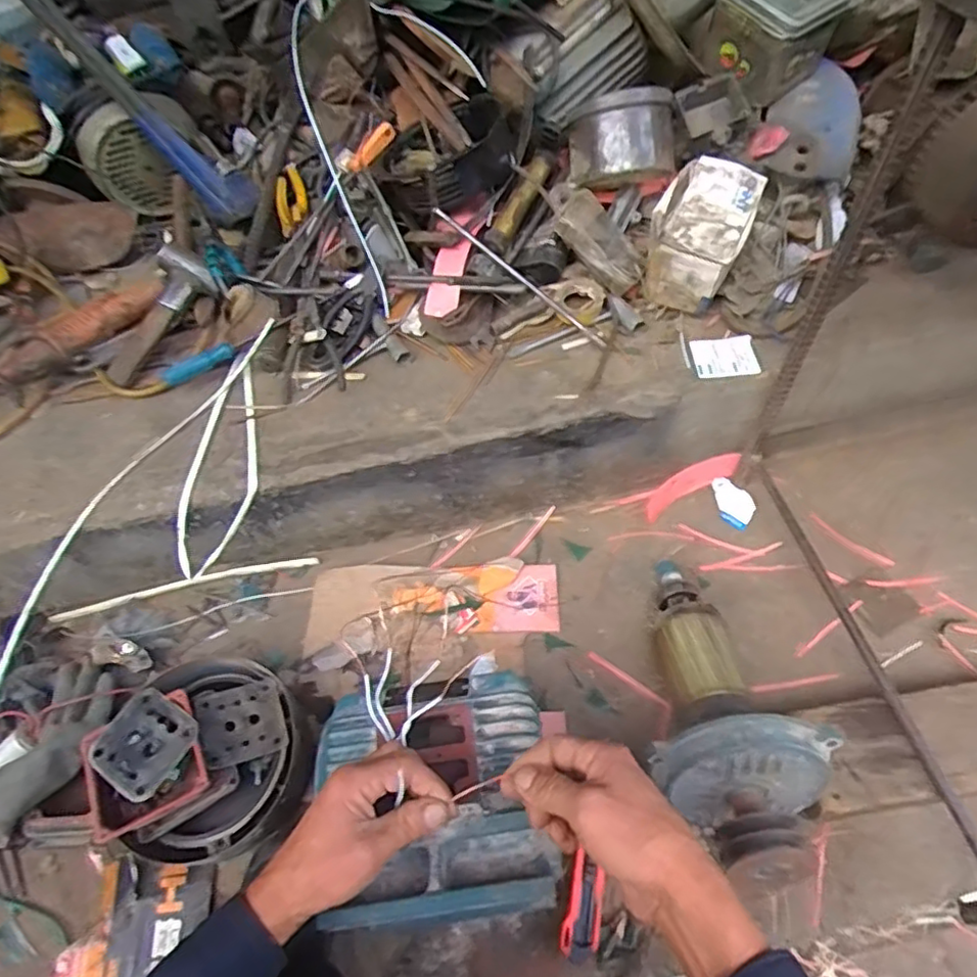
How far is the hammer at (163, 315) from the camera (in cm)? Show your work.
Opposite edges: (182, 249), (122, 388)
True size across the line of sight ≈ 20.2 cm
Size in the image = √((182 − 122)² + (388 − 249)²) = 151 px
Focal length ≈ 630 px
Distance = focal length × true size ÷ size in the image = 630 × 20.2 ÷ 151 = 84.3 cm
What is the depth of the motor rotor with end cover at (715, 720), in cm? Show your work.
Opposite edges: (661, 562), (800, 848)
True size across the line of sight ≈ 32.8 cm
Size in the image = √((800 − 661)² + (848 − 562)²) = 318 px
Distance = focal length × true size ÷ size in the image = 630 × 32.8 ÷ 318 = 65.0 cm
